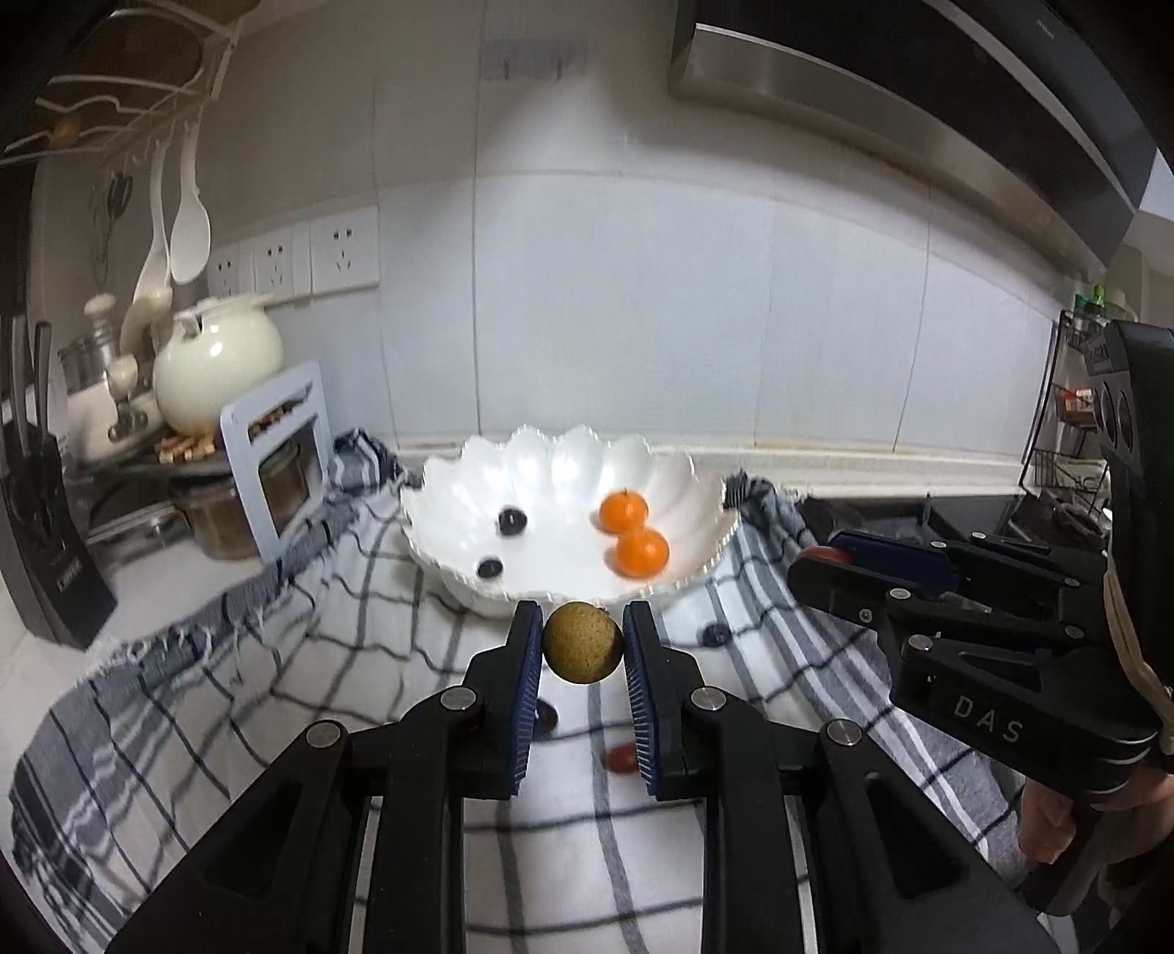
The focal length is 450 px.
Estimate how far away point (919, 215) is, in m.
0.39
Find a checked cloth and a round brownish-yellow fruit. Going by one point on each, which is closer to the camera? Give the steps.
Checked cloth: at (309, 632), depth ≈ 29.8 cm
Round brownish-yellow fruit: at (584, 643), depth ≈ 11.0 cm
Comparison: 11.0 < 29.8
Answer: round brownish-yellow fruit
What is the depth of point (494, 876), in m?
0.17
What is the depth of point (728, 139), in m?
0.36
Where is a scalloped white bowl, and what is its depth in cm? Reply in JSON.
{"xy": [566, 469], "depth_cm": 49.3}
